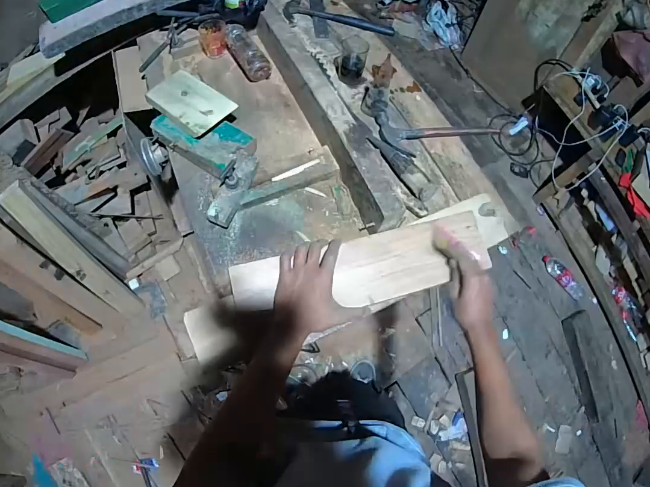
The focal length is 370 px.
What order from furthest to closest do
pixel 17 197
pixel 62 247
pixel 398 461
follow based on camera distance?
1. pixel 62 247
2. pixel 17 197
3. pixel 398 461

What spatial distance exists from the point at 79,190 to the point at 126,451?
103.1 cm

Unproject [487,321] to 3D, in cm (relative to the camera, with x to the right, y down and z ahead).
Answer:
(27.3, 13.1, 56.9)

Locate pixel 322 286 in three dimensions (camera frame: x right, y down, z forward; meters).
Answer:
(-0.004, 0.067, 0.575)

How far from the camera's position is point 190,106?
26.36 inches

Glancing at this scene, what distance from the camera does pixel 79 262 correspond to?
93.9 centimetres

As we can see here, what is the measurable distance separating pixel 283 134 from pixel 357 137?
0.633 ft

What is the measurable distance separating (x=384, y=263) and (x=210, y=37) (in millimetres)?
679

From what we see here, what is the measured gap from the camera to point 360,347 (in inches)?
55.40

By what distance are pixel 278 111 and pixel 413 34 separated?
1.624 metres

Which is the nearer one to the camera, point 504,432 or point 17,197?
point 504,432

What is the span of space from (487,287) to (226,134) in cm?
55.3

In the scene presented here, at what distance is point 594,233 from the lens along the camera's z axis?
1.621 metres

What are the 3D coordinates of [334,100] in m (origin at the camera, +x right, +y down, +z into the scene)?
(0.020, -0.268, 0.663)

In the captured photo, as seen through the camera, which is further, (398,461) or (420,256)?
(420,256)

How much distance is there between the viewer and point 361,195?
2.163 ft

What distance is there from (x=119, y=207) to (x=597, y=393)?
2.316 m

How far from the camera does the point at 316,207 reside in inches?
27.86

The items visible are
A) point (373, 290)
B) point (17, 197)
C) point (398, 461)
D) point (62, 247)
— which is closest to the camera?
point (398, 461)

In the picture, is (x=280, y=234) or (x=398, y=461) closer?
(x=398, y=461)

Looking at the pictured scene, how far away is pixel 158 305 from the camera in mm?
1292

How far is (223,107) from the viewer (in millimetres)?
672

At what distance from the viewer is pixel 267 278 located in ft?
1.984
